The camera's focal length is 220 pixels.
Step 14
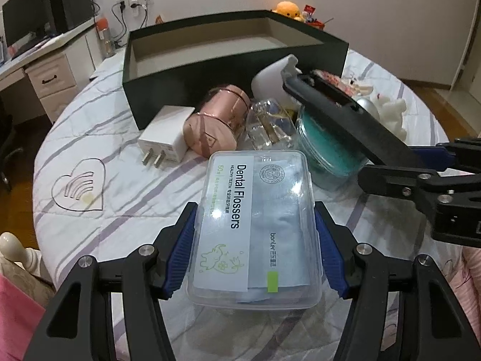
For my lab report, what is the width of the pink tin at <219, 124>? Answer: About 0.041 m
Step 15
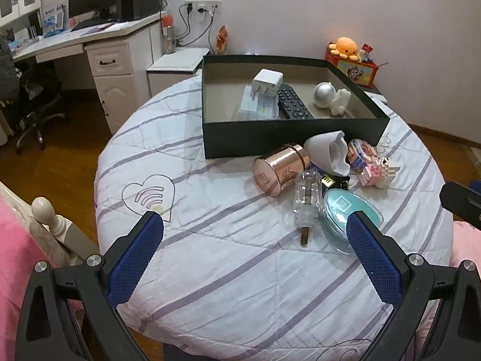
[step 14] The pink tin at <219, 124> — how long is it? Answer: About 0.067 m
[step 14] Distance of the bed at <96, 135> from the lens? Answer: About 0.196 m
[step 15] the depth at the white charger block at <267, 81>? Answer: About 0.332 m
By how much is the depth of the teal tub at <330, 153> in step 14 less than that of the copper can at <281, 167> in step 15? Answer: 0.076 m
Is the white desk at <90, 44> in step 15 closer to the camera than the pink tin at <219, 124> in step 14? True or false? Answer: False
